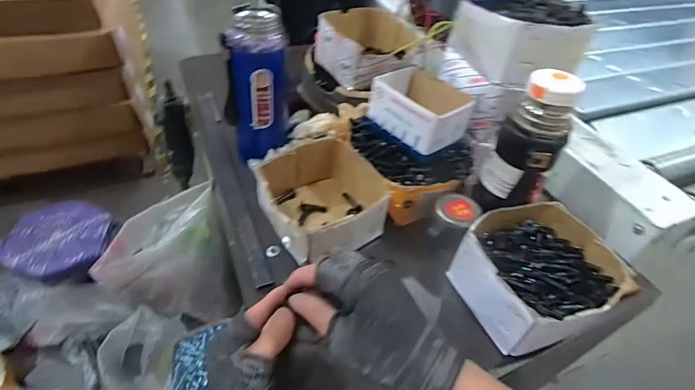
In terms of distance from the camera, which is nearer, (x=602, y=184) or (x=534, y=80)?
(x=534, y=80)

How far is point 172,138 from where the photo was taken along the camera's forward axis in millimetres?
782

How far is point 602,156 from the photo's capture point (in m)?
0.613

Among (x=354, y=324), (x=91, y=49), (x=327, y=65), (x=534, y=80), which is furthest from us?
(x=91, y=49)

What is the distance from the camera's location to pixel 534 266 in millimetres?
453

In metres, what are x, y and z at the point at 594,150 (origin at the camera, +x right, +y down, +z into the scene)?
(0.386, -0.069, 0.621)

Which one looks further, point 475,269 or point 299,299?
point 475,269

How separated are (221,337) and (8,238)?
0.828 m

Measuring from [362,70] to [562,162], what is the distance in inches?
13.93

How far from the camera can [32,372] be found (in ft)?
3.030

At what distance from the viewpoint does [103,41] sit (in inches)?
44.13

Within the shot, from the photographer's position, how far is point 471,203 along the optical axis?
0.518 meters

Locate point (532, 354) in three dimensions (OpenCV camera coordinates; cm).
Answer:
(20.4, 17.7, 43.8)

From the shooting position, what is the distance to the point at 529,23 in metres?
0.466

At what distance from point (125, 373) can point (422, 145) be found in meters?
0.845

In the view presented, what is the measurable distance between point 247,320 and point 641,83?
898mm

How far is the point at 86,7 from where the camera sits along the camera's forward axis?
1091 millimetres

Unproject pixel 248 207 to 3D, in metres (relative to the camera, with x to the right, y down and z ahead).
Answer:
(-0.137, 0.017, 0.549)

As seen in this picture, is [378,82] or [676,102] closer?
[378,82]

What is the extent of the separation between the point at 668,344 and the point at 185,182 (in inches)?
68.87

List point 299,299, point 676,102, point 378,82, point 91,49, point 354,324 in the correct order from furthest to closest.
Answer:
point 91,49 > point 676,102 > point 378,82 > point 299,299 > point 354,324

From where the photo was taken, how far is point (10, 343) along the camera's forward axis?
922 millimetres

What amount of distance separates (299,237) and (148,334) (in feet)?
2.186
